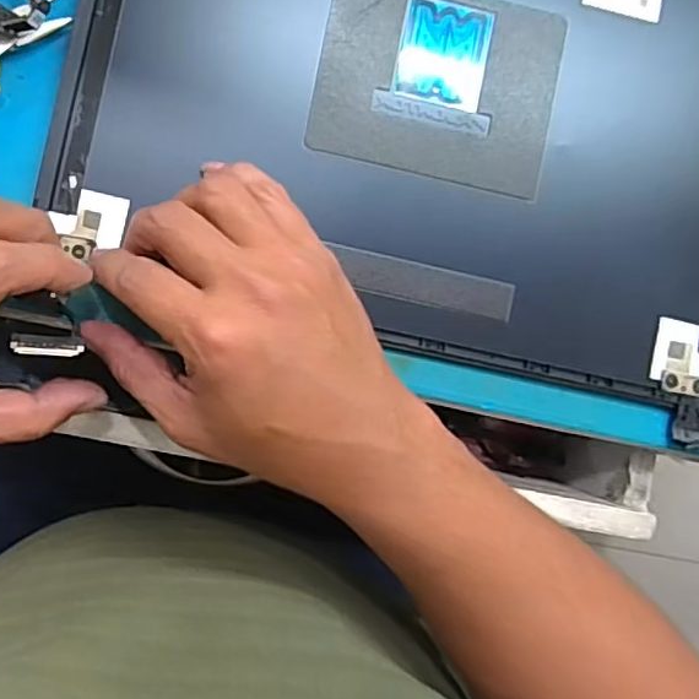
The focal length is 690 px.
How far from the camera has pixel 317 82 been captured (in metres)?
0.336

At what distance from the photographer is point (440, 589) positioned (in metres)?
0.323

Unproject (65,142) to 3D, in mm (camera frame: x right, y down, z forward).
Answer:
(-136, -99, 302)

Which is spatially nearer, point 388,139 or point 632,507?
point 388,139

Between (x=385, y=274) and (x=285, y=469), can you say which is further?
(x=385, y=274)

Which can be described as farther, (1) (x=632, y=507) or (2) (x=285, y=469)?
(1) (x=632, y=507)

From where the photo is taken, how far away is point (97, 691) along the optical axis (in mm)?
266

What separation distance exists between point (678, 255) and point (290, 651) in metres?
0.281

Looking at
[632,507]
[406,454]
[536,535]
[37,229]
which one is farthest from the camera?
[632,507]

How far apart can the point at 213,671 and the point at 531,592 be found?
0.140 meters

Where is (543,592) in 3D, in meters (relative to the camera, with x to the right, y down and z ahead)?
(0.079, 0.103, 0.328)

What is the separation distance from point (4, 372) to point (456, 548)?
238 mm

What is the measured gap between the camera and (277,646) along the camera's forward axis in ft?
1.015

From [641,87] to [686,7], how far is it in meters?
0.052

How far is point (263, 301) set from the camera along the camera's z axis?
255mm

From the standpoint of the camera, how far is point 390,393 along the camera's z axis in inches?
11.63

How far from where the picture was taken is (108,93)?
308mm

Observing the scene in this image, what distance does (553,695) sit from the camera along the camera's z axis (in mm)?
332

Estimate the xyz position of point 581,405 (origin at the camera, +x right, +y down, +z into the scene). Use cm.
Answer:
(11.4, 2.6, 38.5)

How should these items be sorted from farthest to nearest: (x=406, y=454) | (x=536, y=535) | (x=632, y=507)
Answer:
1. (x=632, y=507)
2. (x=536, y=535)
3. (x=406, y=454)

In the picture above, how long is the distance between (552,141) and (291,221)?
0.163 meters

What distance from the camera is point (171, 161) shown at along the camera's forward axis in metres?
0.320

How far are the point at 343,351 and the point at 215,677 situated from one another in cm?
14.4
